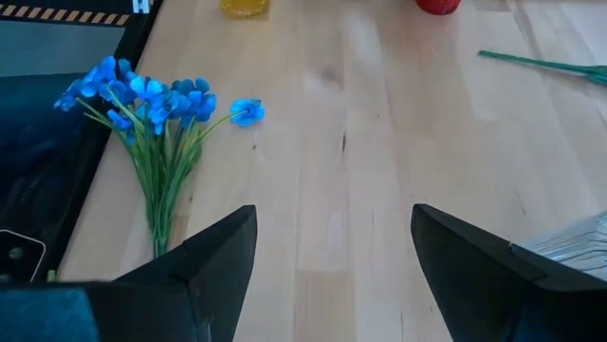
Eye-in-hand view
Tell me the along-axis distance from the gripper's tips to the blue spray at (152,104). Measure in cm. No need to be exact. about 18 centimetres
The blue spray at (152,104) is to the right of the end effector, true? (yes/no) no
